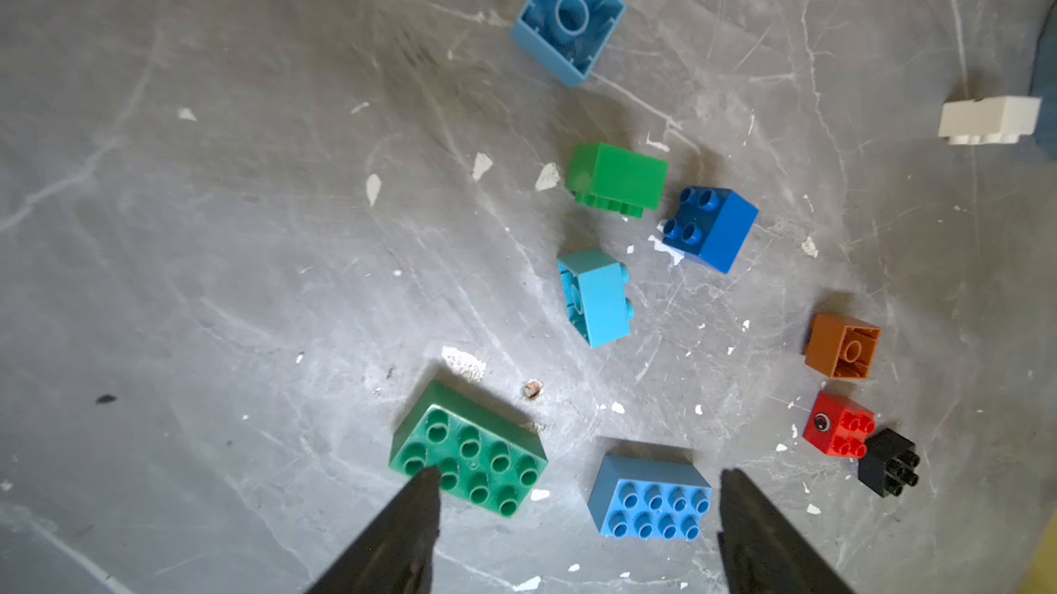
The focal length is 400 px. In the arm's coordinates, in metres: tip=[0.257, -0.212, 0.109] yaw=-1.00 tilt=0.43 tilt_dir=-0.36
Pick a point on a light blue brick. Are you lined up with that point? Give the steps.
Light blue brick: pixel (651, 498)
Going straight down, the gripper lands at: (499, 335)
Gap right in the image ≈ 0.072 m
Gap up in the image ≈ -0.086 m
Image right, in the arm's axes = (cos(yaw), sin(yaw)) = (cos(-1.00), sin(-1.00)) = (0.540, -0.841)
Image up, in the arm's axes = (-sin(yaw), cos(yaw)) = (0.841, 0.540)
Move = gap right · image right + gap up · image up = 0.072 · (0.540, -0.841) + (-0.086) · (0.841, 0.540) = (-0.033, -0.107) m
Target = tip + move = (0.257, -0.212) + (-0.033, -0.107) = (0.224, -0.319) m
Distance to move = √((-0.033)² + (-0.107)²) = 0.112 m
Lined up (within 0.02 m)? 0.112 ≥ 0.02, so no
